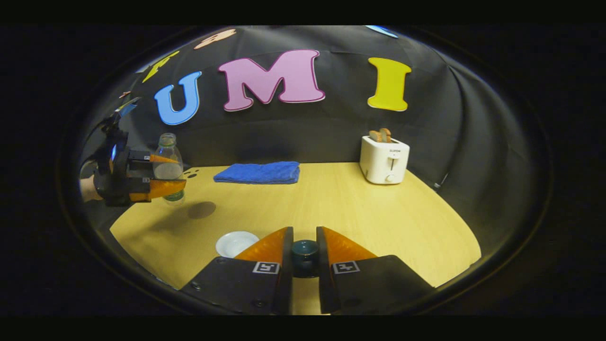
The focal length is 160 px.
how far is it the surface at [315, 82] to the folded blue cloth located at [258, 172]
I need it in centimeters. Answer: 44.9 cm
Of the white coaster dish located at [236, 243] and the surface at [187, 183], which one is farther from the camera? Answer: The surface at [187, 183]
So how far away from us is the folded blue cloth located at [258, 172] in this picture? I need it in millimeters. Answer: 591 mm
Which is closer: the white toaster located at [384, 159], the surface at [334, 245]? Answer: The surface at [334, 245]
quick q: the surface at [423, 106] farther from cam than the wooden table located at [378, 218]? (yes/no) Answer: Yes
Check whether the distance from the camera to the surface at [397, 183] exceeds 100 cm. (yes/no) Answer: No
